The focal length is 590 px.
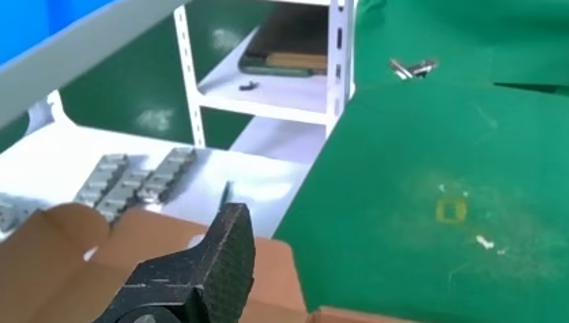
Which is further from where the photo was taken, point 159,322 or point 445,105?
point 445,105

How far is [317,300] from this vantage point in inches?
20.10

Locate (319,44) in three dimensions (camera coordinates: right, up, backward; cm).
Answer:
(11.5, 36.7, -188.2)

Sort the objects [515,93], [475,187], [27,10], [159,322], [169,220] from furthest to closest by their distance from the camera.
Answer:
[515,93]
[475,187]
[169,220]
[27,10]
[159,322]

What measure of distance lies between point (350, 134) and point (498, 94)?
0.231 m

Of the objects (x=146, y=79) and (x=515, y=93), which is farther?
(x=146, y=79)

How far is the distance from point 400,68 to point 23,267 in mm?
590

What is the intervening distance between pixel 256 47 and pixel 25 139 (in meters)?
1.042

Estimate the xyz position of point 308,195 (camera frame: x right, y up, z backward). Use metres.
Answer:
(0.027, -0.036, -0.628)

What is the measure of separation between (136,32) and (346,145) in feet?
1.291

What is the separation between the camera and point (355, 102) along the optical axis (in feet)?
2.566

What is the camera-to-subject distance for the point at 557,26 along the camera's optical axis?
1.208 m

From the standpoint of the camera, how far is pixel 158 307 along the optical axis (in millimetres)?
117

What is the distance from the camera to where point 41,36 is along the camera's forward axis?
0.909ft

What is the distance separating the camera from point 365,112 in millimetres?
759

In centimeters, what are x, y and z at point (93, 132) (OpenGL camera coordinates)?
(-28.2, 4.2, -96.8)

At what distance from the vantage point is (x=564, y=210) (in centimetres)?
58.0

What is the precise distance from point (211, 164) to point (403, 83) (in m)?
0.295

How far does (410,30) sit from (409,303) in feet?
3.104

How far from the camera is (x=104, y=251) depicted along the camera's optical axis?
0.470 metres

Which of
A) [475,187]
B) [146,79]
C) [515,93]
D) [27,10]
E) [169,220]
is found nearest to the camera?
[27,10]

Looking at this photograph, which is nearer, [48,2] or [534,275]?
[48,2]

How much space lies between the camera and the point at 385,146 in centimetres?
69.5
